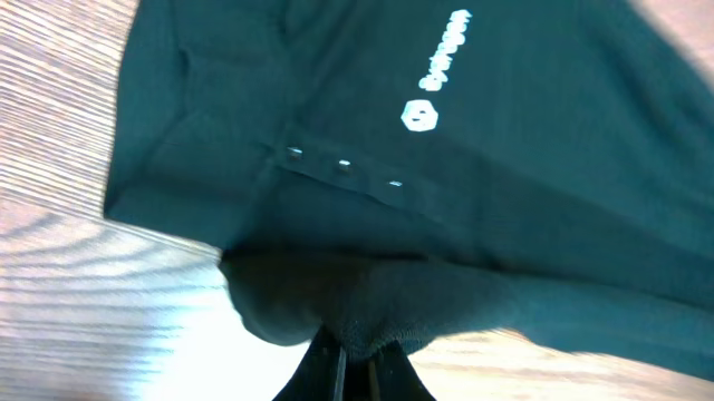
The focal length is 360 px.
1. How far is the spot at pixel (325, 144) from me, looking through this camera?
A) 915 millimetres
B) 595 millimetres
C) 251 millimetres
D) 386 millimetres
C)
2. Tell which is farther away: the spot at pixel (102, 176) or the spot at pixel (434, 49).
A) the spot at pixel (434, 49)
B) the spot at pixel (102, 176)
A)
3. Distance of the spot at pixel (576, 232) from the lens?
A) 670 millimetres
B) 308 millimetres
B)
4. How much depth separates the spot at pixel (174, 65) from the spot at pixel (559, 364)?
A) 49 millimetres
B) 103 millimetres
B)
5. I want to know how far the spot at pixel (60, 126) is from the camera.
A) 400 millimetres
B) 212 millimetres
B)
6. how far is it the spot at pixel (559, 364) to the spot at pixel (325, 144)
A) 288 millimetres
B) 1200 millimetres
C) 588 millimetres
A)
